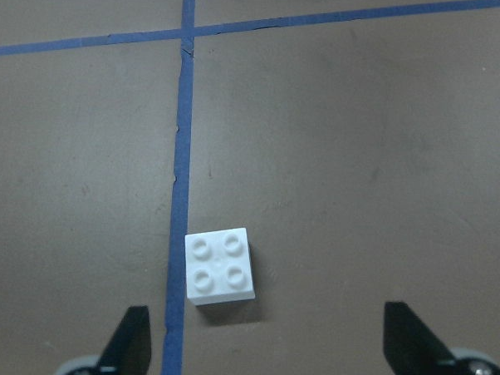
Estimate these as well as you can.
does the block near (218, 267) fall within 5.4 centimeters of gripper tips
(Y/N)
Y.

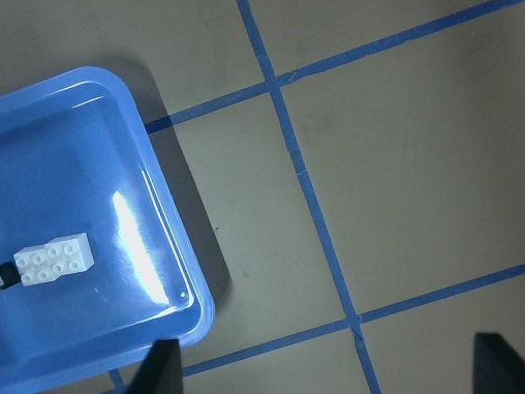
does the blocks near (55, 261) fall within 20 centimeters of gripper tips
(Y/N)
N.

